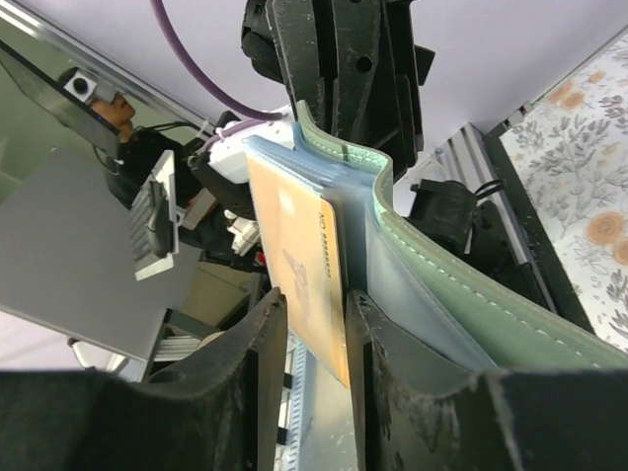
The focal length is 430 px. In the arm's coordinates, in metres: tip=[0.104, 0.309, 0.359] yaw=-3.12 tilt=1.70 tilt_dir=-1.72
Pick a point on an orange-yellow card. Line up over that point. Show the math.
Orange-yellow card: pixel (297, 229)
Going straight down, the gripper lands at: (315, 291)
Gap right in the image ≈ 0.013 m (measured in the arm's xy plane; from this camera angle, the point appears left of the landing spot)
Gap up in the image ≈ 0.009 m
Image right, in the arm's axes = (cos(yaw), sin(yaw)) = (cos(-3.12), sin(-3.12)) = (-1.000, -0.022)
Image up, in the arm's axes = (-sin(yaw), cos(yaw)) = (0.022, -1.000)
Move = gap right × image right + gap up × image up = 0.013 × (-1.000, -0.022) + 0.009 × (0.022, -1.000) = (-0.013, -0.009) m
New position = tip + move = (0.104, 0.309) + (-0.013, -0.009) = (0.091, 0.300) m
Length of the move = √((-0.013)² + (-0.009)²) = 0.016 m
Lined up before the move (within 0.02 m)? 0.016 < 0.02, so yes
